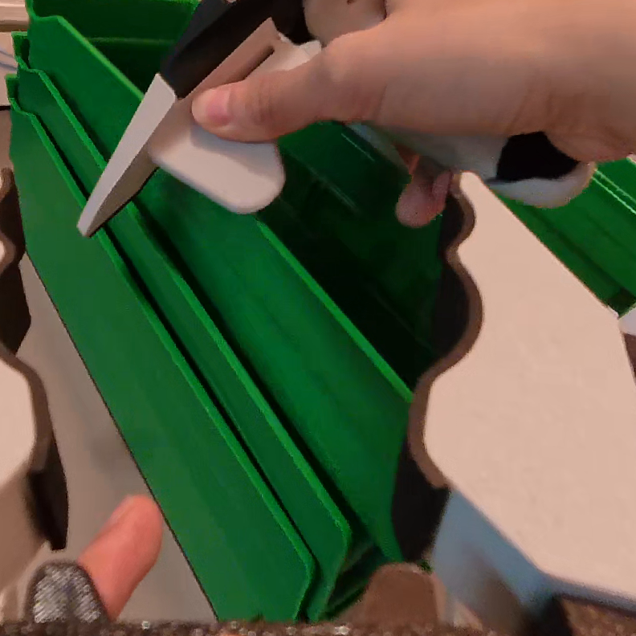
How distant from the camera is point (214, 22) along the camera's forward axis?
0.644 ft

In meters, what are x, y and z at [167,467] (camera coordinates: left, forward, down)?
(0.066, 0.280, 0.061)

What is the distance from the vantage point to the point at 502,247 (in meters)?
0.111

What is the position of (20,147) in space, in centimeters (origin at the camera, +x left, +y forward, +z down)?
(16.3, 32.6, -9.5)

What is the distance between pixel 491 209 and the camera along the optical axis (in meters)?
0.120

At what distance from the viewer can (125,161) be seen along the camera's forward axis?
21.4cm

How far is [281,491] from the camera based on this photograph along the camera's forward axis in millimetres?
215

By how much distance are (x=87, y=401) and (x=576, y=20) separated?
28.0 centimetres

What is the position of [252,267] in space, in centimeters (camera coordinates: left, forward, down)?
(2.2, 20.5, -1.8)

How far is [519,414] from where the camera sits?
0.083 metres

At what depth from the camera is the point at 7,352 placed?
0.088 metres

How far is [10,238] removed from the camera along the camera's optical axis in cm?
11.1

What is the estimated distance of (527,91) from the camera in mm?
167
